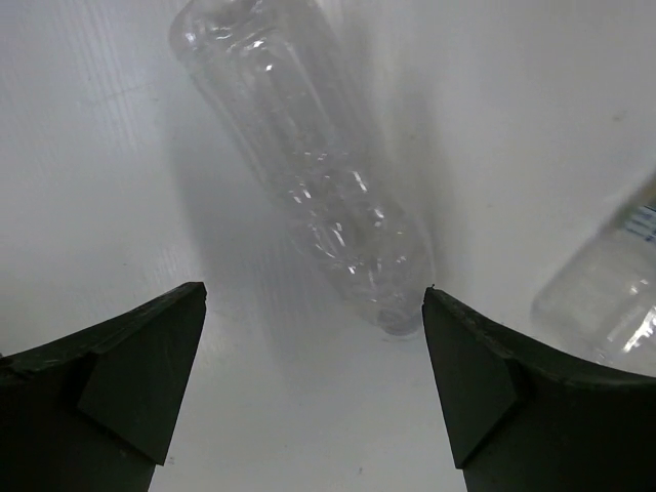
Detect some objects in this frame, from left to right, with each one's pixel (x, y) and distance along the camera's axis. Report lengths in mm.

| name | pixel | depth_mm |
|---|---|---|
| clear plastic bottle | [274, 71] | 207 |
| clear plastic bottle | [602, 304] | 271 |

